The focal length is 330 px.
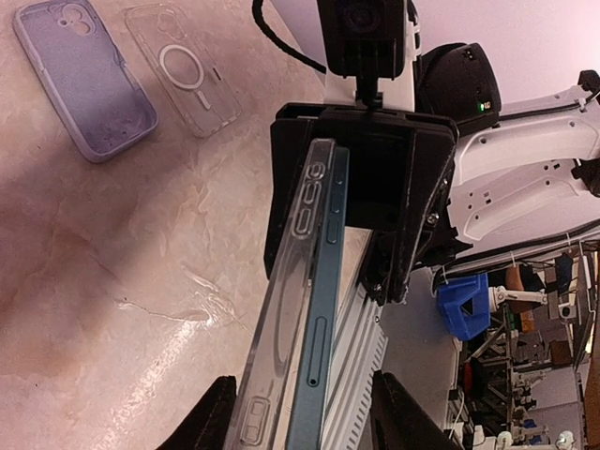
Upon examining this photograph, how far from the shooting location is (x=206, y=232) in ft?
0.89

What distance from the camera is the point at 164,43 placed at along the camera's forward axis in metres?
0.28

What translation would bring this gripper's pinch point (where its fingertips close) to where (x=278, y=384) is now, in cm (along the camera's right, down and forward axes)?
(-0.7, -1.0, -1.7)

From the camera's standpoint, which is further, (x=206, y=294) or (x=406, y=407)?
(x=206, y=294)

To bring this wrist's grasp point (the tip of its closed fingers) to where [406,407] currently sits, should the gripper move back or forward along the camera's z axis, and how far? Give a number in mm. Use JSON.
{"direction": "back", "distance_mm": 24}

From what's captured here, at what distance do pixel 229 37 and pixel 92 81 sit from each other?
21.5 cm

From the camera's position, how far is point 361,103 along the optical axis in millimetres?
169

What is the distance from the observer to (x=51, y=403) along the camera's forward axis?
13.4 centimetres

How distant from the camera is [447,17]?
1.512 ft

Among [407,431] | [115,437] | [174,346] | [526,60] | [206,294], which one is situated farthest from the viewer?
[526,60]

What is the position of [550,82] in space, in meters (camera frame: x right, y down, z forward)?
(0.455, -0.260, 0.444)

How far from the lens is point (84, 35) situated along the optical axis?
204 millimetres

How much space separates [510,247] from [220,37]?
722 mm

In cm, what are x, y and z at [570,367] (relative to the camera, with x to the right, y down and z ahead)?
(282.7, 148.4, 243.9)

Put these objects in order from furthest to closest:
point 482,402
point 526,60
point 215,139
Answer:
point 482,402, point 526,60, point 215,139

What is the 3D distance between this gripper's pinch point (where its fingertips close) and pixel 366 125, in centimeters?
12.0

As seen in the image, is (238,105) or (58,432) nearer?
(58,432)

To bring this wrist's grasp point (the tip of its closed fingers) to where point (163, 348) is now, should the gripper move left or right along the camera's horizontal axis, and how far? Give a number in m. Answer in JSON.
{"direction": "left", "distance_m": 0.098}

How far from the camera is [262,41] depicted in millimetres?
428

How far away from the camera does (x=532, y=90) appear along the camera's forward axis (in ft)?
1.54

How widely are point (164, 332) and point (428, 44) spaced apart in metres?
0.59

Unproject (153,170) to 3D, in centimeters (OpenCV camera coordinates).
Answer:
(-11.6, -4.4, 24.1)

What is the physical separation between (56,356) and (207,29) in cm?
36.3

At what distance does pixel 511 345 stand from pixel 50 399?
4.07 m

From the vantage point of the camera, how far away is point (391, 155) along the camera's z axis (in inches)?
6.12

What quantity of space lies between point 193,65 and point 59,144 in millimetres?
174
